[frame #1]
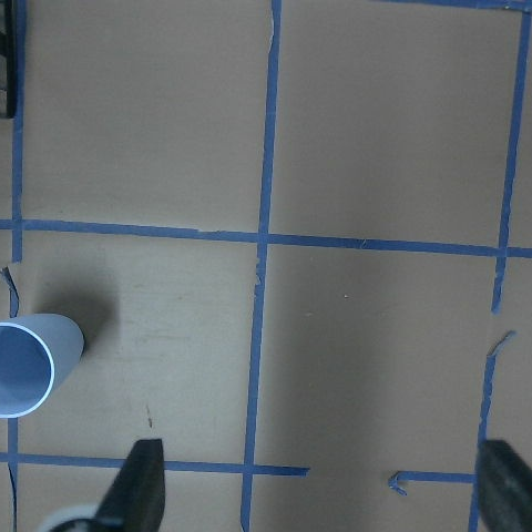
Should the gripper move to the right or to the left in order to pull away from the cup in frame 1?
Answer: right
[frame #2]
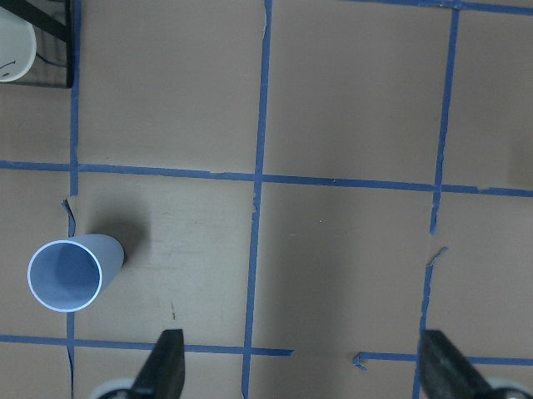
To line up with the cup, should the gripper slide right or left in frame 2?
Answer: left
